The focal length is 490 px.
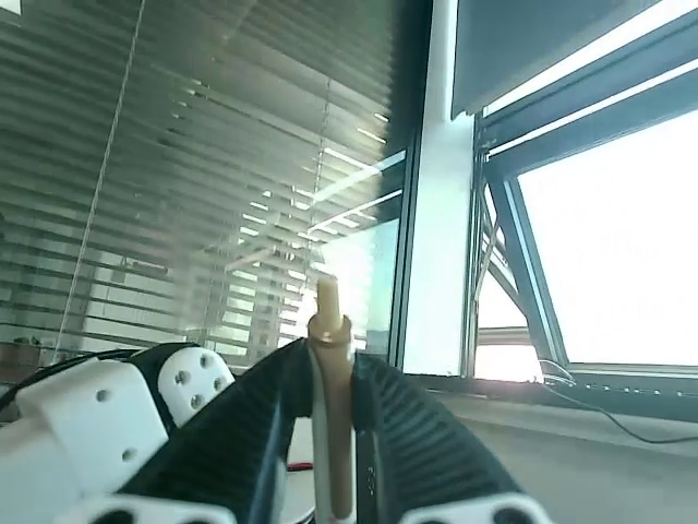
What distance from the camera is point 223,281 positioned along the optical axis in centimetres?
71.8

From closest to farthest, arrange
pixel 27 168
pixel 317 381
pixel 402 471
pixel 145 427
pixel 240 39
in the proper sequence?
pixel 402 471 → pixel 317 381 → pixel 145 427 → pixel 27 168 → pixel 240 39

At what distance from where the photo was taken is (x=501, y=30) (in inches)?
30.52

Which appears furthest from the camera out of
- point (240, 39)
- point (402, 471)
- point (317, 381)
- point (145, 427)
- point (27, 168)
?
point (240, 39)

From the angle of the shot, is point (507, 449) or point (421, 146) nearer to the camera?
point (507, 449)

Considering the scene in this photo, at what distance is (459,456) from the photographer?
0.090m

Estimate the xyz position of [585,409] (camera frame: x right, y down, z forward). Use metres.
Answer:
(0.240, 0.159, 0.534)

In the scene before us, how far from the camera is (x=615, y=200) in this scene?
0.732 m

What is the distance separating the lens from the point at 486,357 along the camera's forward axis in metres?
0.843

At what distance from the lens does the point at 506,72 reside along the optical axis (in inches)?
29.69

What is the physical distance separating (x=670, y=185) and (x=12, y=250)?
83.1 centimetres

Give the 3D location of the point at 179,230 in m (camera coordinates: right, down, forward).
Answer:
(-0.254, -0.044, 0.682)

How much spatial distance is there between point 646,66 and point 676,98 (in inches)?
2.41

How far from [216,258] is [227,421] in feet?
2.103

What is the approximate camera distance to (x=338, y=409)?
12.7cm

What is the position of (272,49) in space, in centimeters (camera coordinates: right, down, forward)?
(-13.7, -32.2, 74.6)

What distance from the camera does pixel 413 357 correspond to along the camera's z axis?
2.612 feet

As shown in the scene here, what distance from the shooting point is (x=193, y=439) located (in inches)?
3.62

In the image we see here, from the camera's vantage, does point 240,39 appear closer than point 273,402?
No

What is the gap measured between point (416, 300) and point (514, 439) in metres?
0.266

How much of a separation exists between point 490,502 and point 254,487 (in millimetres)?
38

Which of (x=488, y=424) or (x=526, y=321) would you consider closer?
(x=488, y=424)

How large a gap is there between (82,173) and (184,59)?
21.1 cm
